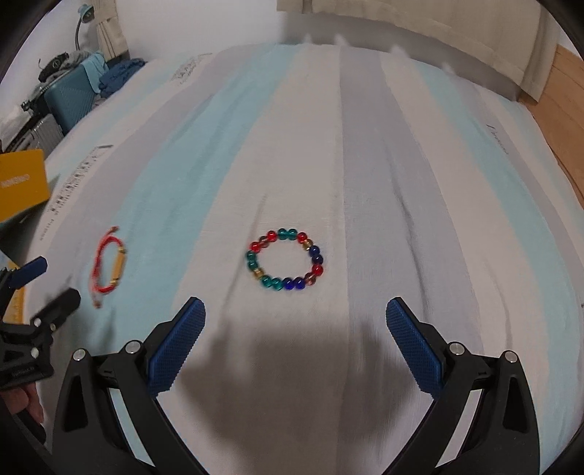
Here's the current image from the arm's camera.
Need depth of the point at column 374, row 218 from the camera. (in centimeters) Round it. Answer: 22
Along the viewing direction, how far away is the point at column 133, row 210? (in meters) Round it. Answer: 0.22
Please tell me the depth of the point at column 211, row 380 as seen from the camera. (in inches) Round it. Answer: 5
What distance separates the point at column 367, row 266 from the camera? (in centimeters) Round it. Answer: 19
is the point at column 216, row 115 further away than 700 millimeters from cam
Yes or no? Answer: no
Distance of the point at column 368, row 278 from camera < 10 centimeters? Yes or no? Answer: no
